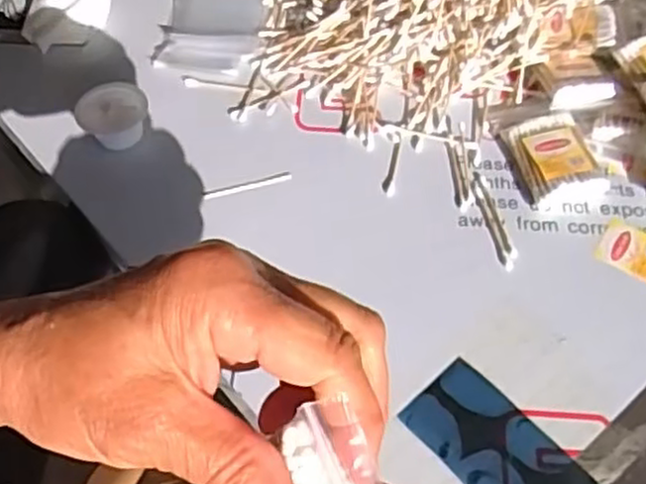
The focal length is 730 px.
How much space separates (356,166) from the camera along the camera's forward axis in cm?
55.9

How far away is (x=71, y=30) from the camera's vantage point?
0.626m

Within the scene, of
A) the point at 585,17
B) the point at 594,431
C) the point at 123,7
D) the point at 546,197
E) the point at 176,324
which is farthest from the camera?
the point at 123,7

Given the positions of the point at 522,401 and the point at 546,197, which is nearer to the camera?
the point at 522,401

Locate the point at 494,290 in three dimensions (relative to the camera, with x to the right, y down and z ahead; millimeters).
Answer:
(118, 33, 500)

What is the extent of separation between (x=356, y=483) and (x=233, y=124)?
41.4 cm

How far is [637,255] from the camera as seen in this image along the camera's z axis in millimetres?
513

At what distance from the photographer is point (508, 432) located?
44.4cm

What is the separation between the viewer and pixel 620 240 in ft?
1.709

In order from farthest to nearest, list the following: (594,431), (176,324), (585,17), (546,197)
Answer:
1. (585,17)
2. (546,197)
3. (594,431)
4. (176,324)

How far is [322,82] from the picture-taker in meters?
0.600

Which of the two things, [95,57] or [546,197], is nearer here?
[546,197]

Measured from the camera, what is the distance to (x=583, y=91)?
56.8cm

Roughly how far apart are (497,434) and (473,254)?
131mm

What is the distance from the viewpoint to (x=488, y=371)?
0.464 m

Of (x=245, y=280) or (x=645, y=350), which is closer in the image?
(x=245, y=280)

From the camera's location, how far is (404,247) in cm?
52.1

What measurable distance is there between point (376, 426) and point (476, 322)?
11.21 inches

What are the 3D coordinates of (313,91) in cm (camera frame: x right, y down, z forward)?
(-0.8, -12.4, 60.0)

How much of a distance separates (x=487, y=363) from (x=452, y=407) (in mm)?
38

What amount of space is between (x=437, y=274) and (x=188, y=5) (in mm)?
345

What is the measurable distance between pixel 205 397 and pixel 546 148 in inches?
16.06

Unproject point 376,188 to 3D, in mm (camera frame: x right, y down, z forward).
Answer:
(40, -40, 549)
